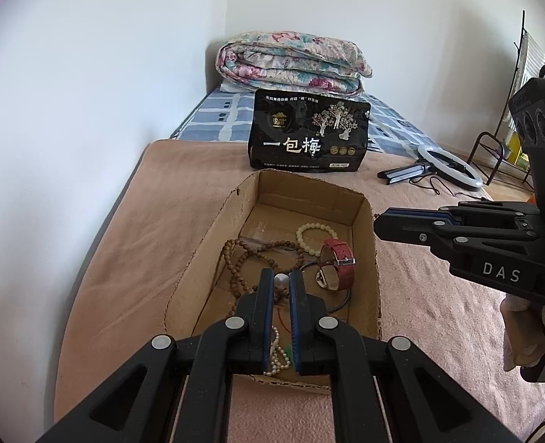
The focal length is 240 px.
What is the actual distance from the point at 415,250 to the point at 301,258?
0.195m

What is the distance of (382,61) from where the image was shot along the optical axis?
1.242m

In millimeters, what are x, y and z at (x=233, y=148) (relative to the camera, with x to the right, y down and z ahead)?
(-85, -158, 492)

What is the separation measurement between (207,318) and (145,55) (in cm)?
51.1

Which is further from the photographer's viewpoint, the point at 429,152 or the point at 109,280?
the point at 429,152

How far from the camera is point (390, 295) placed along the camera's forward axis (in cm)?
26.6

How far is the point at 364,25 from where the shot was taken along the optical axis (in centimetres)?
106.7

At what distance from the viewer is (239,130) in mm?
621

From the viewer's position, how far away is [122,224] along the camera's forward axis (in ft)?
1.011

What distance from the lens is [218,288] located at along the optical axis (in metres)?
0.253

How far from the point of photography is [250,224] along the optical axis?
12.96 inches

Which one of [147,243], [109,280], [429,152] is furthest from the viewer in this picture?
[429,152]

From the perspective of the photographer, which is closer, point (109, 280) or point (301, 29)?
point (109, 280)

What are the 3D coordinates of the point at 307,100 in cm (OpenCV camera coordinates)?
(6.2, -21.7, 38.5)

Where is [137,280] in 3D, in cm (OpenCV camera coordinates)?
(-16.4, 7.2, 24.9)

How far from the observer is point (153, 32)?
350 millimetres

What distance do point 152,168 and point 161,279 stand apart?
0.845 ft

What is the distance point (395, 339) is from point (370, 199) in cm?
38.6

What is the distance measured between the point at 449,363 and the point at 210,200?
1.370 feet

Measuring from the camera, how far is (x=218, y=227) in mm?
258

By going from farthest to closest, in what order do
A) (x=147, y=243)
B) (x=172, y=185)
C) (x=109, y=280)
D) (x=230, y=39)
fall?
(x=230, y=39)
(x=172, y=185)
(x=147, y=243)
(x=109, y=280)

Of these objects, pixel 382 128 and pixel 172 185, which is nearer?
pixel 172 185

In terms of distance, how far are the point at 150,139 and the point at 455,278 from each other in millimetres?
669
